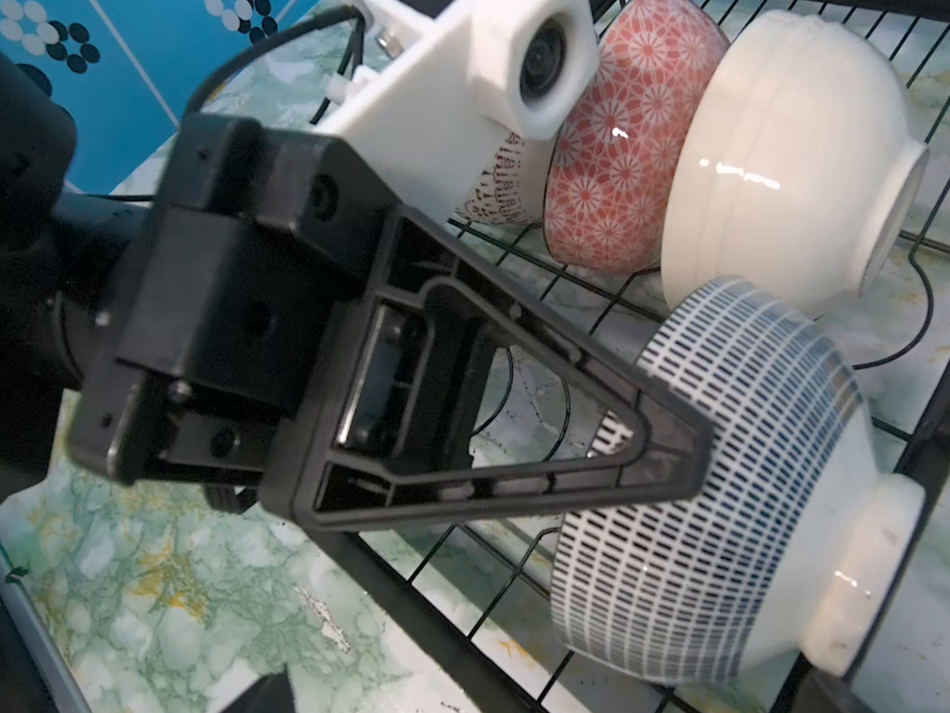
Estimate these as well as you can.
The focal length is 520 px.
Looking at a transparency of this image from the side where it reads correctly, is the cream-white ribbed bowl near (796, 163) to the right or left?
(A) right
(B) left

A

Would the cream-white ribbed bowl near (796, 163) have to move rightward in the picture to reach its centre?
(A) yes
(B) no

B

